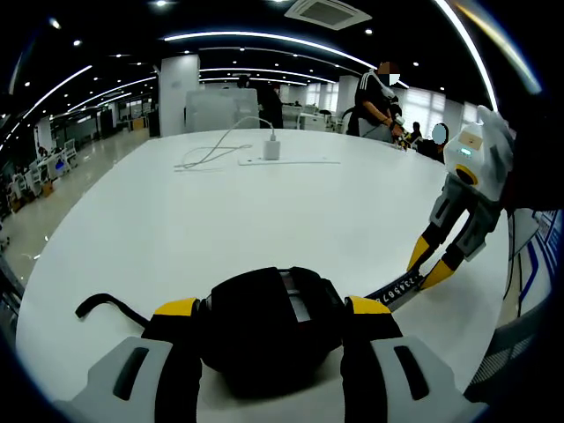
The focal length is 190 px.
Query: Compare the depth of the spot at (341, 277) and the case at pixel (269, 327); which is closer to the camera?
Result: case at pixel (269, 327)
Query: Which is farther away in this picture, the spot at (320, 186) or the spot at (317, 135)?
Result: spot at (317, 135)
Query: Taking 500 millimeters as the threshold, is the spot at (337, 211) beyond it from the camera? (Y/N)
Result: N
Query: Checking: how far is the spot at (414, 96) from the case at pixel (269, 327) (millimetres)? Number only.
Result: 6451
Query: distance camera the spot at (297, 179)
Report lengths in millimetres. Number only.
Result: 401
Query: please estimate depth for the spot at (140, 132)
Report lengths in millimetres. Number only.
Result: 3588
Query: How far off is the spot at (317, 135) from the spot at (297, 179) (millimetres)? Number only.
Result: 705
